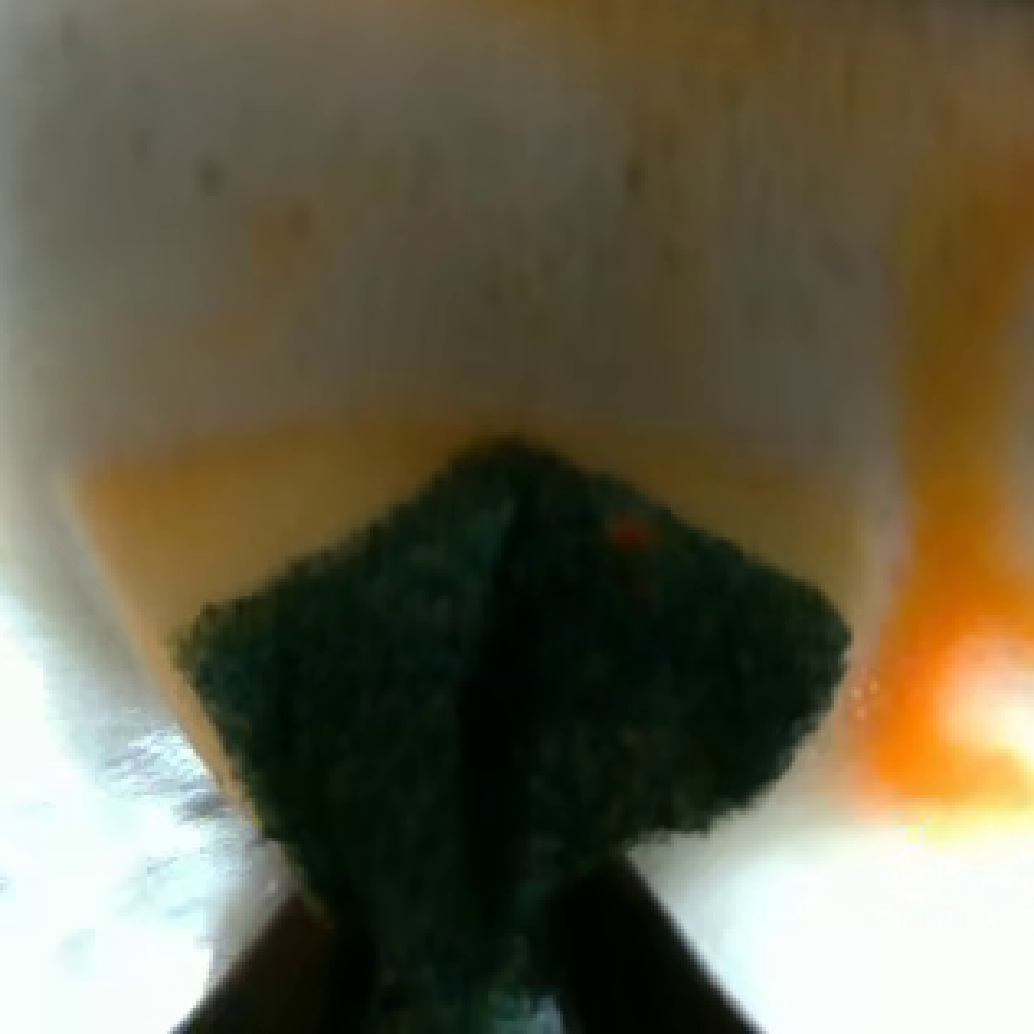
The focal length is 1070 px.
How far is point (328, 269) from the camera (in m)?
0.073
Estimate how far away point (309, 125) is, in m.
0.069
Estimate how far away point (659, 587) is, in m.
0.078
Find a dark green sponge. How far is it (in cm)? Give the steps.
Location: (521, 682)
Edges: (305, 883), (801, 583)
Apparent size = sqrt((801 - 305)^2 + (883 - 583)^2) = 580 px
True size: about 4.2 cm
Depth = focal length * true size / apparent size = 1070 * 4.2 / 580 = 7.7 cm
